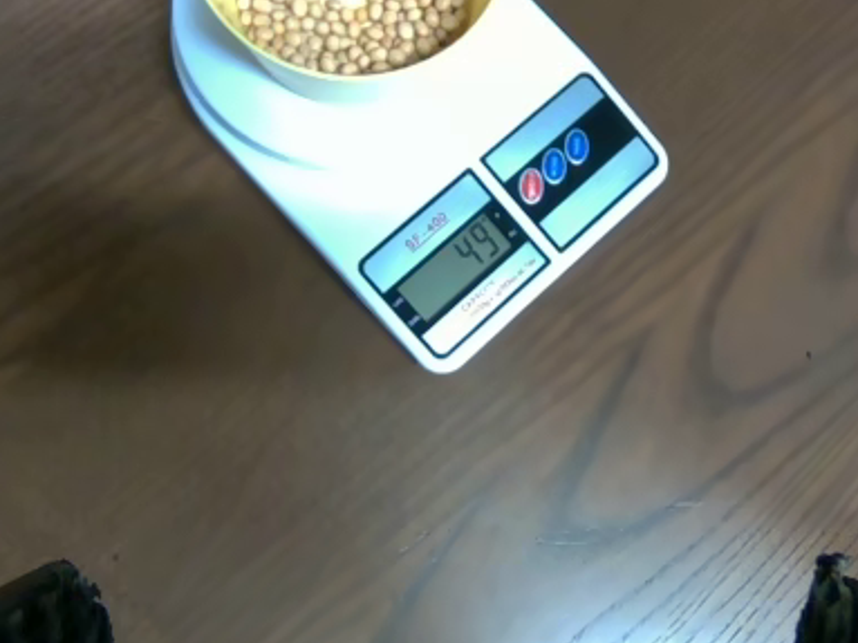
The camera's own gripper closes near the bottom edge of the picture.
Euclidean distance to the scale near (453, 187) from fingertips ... 25.1 cm
